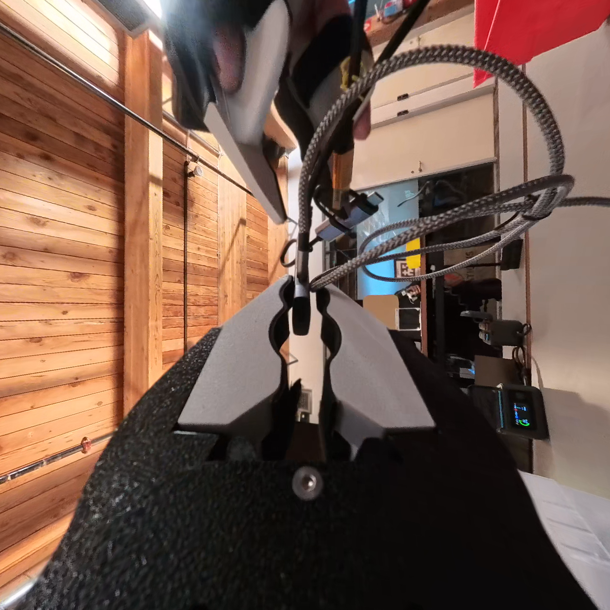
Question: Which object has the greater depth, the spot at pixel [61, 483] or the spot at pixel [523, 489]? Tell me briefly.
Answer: The spot at pixel [61, 483], I'd say.

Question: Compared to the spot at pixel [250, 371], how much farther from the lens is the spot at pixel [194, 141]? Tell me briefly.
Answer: Close to 10.2 ft.

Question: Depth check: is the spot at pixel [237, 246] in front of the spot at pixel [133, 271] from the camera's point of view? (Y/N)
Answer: N.

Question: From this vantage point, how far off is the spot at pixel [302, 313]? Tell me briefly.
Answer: About 0.4 ft from the camera.

